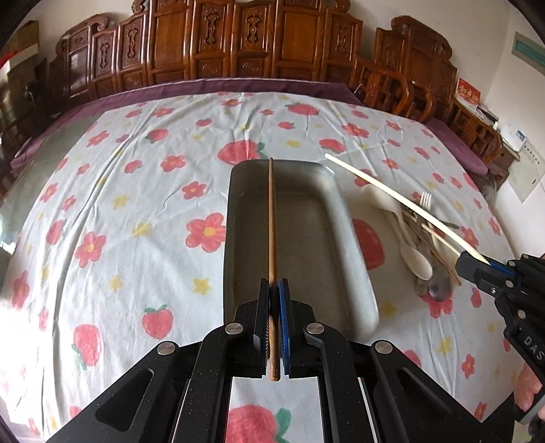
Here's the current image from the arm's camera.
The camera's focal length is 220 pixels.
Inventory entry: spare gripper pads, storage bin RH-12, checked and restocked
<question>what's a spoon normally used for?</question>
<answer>It's used for scooping, stirring or eating food.</answer>
<question>Guess how far the point at 101,237 is from the lens. No need to be exact. Write numbers in words.</question>
<answer>twenty-three centimetres</answer>
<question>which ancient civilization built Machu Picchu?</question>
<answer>The Inca built Machu Picchu in the 15th century.</answer>
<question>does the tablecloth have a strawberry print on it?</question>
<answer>Yes, it does.</answer>
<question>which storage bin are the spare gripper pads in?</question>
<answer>Bin RH-12</answer>
<question>What is the distance between the camera and the point near 132,202? No need to be exact. Write numbers in words.</question>
<answer>twenty-seven centimetres</answer>
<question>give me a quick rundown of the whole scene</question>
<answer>A table with a white strawberry-and-flower print cloth has a dark rectangular container in the middle and some spoons and other utensils to its right. A black gripper reaches in from the bottom with a thin wooden stick, and another black gripper on the right has a pale stick. Carved wooden chairs line the far side of the table.</answer>
